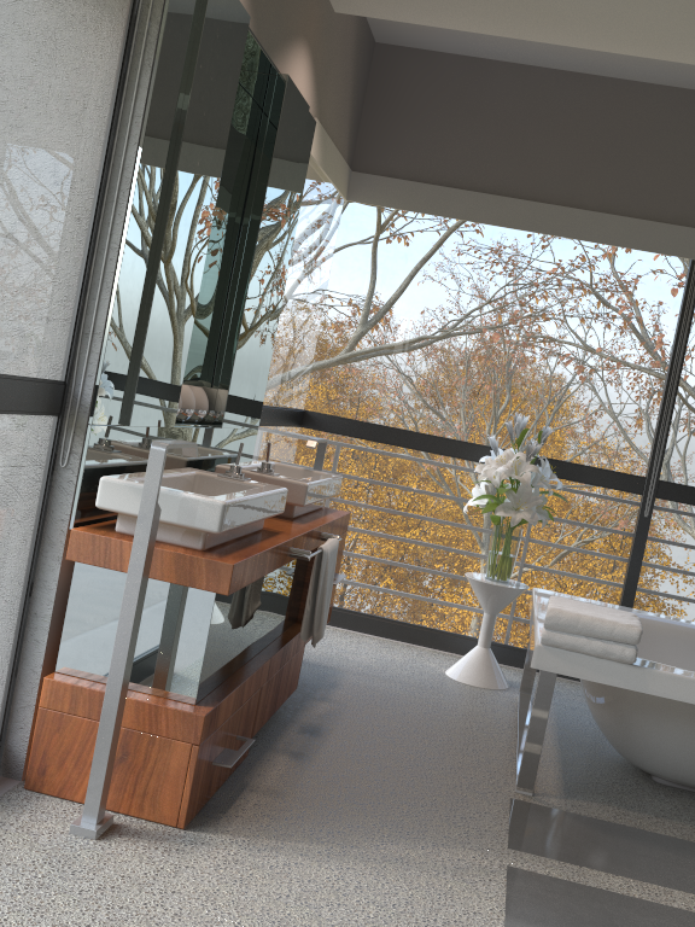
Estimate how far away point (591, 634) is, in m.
3.58
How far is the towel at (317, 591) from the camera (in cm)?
373.5
